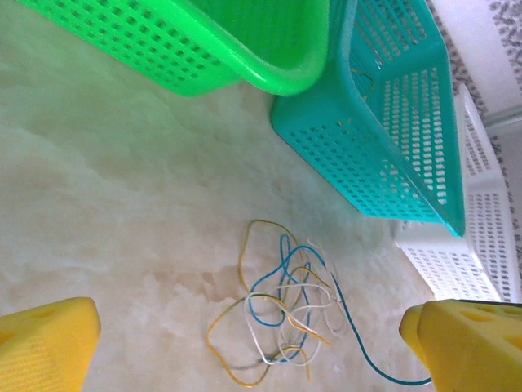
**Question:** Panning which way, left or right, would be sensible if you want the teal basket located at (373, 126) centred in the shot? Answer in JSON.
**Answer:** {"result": "right"}

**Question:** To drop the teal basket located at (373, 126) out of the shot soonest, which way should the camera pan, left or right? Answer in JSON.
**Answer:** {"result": "left"}

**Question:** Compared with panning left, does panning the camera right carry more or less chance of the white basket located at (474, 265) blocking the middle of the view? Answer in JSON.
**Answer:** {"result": "more"}

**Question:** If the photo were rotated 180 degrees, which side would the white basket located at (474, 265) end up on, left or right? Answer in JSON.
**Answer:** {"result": "left"}

